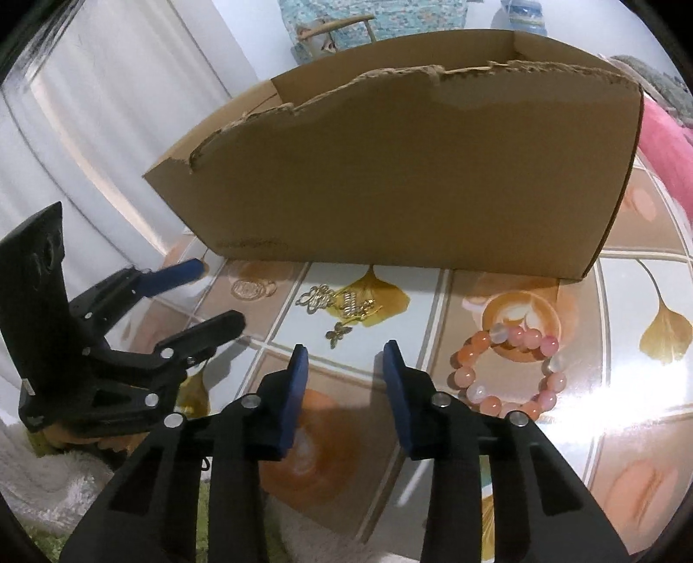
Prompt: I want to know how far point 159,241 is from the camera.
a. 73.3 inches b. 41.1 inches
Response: b

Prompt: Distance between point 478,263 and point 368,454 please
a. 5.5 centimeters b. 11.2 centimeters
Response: b

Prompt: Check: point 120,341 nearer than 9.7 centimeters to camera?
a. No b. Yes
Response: a

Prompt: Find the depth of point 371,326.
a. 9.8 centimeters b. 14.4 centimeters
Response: b

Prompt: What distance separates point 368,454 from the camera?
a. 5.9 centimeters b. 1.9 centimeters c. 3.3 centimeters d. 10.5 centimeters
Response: d

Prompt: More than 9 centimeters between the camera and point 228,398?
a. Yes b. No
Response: a

